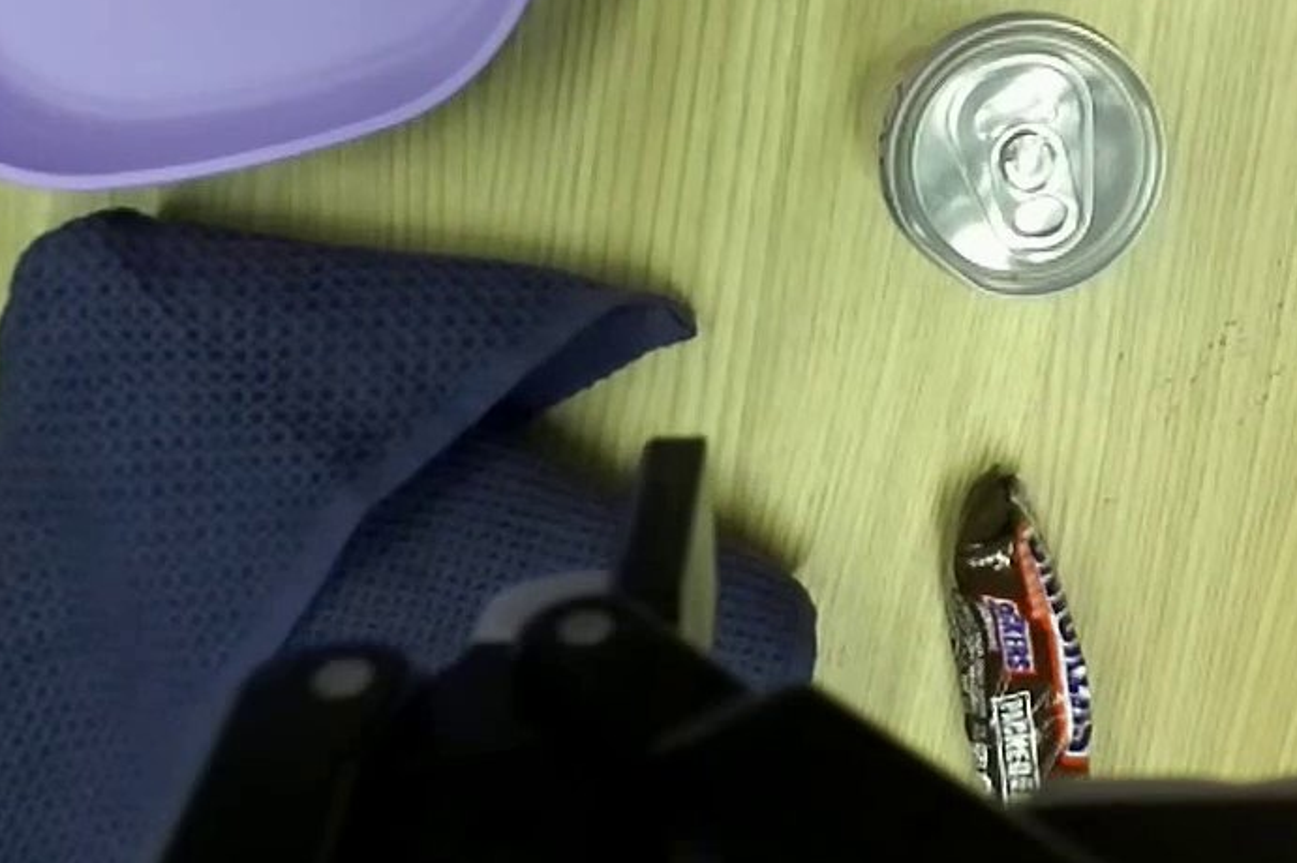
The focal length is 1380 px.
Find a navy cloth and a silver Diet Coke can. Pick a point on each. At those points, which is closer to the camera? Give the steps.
Navy cloth: at (263, 488), depth: about 34.3 cm
Silver Diet Coke can: at (1023, 126), depth: about 25.7 cm
Depths: 25.7 < 34.3
Answer: silver Diet Coke can
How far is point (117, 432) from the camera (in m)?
0.346
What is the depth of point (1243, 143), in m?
0.365
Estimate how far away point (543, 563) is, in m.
0.353
